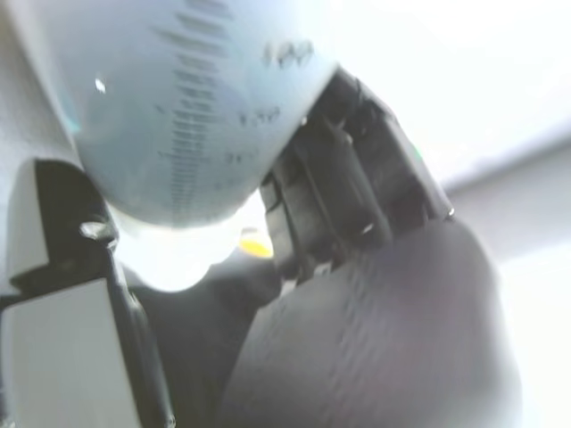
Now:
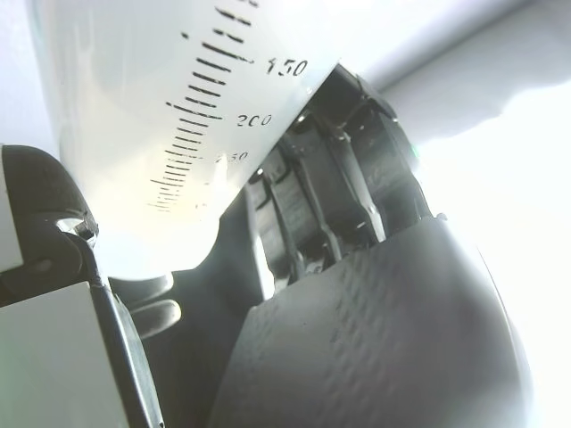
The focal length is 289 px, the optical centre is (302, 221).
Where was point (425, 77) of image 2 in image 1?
[528, 182]
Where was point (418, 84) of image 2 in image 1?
[521, 190]
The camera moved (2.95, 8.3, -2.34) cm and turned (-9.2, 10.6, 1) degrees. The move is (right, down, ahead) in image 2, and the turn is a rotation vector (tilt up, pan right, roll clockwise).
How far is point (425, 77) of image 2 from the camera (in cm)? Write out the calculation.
Match in image 1: (528, 182)
Lens distortion: small
Without the rotation = (528, 182) rotated by (9.2, -10.6, -1) degrees = (457, 137)
Shift in y = 137 − 77 = 60 px
Pixels from centre = 137 − 221 = -84 px
Depth = (focal length × move down − pixels from centre × move ahead) ÷ shift = (289 × 8.3 − (-84) × (-2.34)) ÷ 60 = (2398.7 − 196.56) ÷ 60 = 2202.14 ÷ 60 = 36.7 cm
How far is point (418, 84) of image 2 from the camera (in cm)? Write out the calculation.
Match in image 1: (521, 190)
Lens distortion: small
Without the rotation = (521, 190) rotated by (9.2, -10.6, -1) degrees = (450, 145)
Shift in y = 145 − 84 = 61 px
Pixels from centre = 145 − 221 = -76 px
Depth = (focal length × move down − pixels from centre × move ahead) ÷ shift = (289 × 8.3 − (-76) × (-2.34)) ÷ 61 = (2398.7 − 177.84) ÷ 61 = 2220.86 ÷ 61 = 36.4 cm
